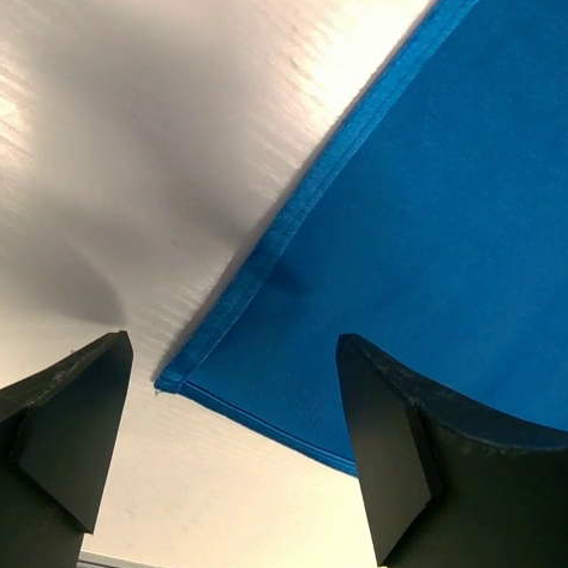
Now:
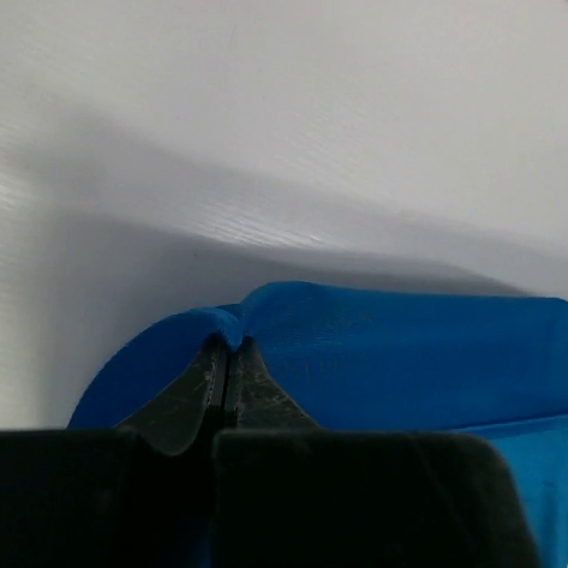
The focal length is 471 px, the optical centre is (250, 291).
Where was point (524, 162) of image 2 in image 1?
out of view
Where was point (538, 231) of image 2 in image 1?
out of view
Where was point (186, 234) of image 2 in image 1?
out of view
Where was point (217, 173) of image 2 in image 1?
out of view
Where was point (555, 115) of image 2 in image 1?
out of view
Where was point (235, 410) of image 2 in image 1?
on the gripper
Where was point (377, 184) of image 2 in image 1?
out of view
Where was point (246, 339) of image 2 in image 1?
on the gripper
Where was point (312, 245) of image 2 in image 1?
out of view
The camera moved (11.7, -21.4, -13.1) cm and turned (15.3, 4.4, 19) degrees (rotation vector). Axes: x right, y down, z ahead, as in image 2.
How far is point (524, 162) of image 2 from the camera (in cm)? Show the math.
Same point in image 1: out of view, so can't triangulate
Depth ≈ 32.6 cm
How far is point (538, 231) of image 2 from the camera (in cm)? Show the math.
Same point in image 1: out of view, so can't triangulate
Depth ≈ 34.5 cm
